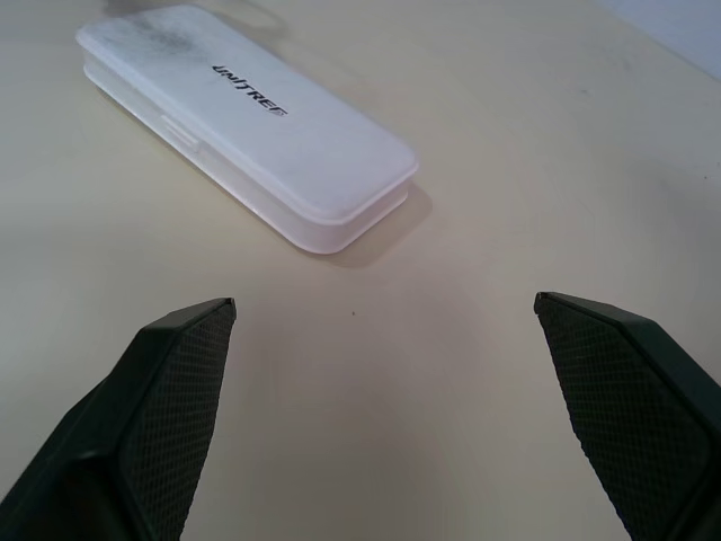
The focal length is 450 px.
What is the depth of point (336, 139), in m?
0.212
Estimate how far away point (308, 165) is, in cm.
19.7
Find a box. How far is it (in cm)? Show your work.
Position in the image: (251, 117)
Edges: (97, 21), (384, 217)
Apparent span = sqrt((384 - 97)**2 + (217 - 21)**2) = 348 px
Physical span ~ 17.6 cm
Depth = focal length * physical span / apparent span = 450 * 17.6 / 348 = 22.8 cm
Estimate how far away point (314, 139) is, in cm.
20.9
